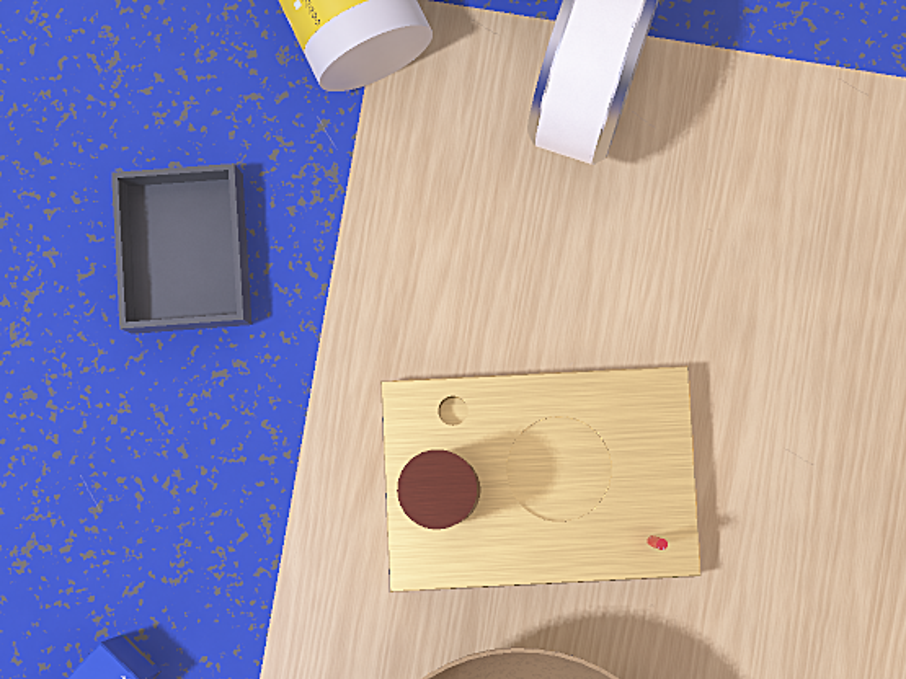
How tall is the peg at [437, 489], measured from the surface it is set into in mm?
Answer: 54
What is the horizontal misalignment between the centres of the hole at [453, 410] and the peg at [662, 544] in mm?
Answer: 102
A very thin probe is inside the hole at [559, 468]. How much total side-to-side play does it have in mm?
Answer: 45
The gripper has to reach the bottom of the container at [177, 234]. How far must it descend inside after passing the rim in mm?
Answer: 16
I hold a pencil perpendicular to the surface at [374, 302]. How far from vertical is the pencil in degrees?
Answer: 0
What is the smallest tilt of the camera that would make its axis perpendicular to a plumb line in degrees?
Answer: 83
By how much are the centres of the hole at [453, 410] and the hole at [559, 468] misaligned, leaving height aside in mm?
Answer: 52
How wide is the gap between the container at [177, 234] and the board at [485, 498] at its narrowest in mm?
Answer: 65
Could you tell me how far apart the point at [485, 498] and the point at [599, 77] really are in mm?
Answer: 182
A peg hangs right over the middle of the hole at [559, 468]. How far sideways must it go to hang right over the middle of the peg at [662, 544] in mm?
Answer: 50
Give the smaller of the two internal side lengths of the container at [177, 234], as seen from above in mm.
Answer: 48
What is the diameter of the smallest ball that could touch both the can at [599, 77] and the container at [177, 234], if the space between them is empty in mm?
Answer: 129
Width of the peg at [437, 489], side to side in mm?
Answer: 31
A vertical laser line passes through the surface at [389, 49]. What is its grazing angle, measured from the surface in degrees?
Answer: 0
